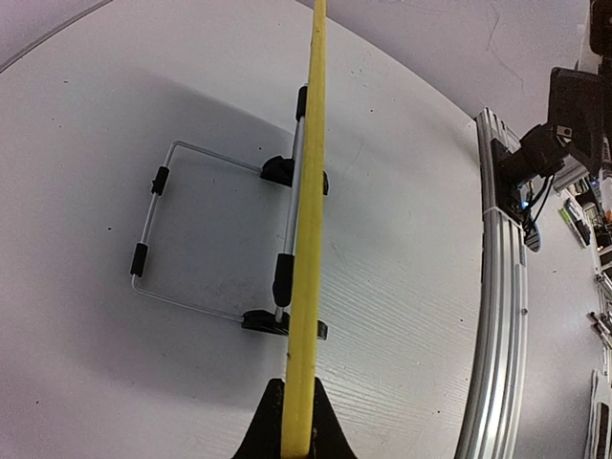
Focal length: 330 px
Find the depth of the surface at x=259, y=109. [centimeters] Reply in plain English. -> The surface at x=259, y=109 lies at roughly 38.3 centimeters from the camera.
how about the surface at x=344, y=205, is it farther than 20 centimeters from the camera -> Yes
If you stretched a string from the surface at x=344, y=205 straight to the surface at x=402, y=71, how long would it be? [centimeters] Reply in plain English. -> The actual distance between the surface at x=344, y=205 and the surface at x=402, y=71 is close to 39.2 centimeters.
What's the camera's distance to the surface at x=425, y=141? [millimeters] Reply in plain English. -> Looking through the camera, the surface at x=425, y=141 is about 498 millimeters away.
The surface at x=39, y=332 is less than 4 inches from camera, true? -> No
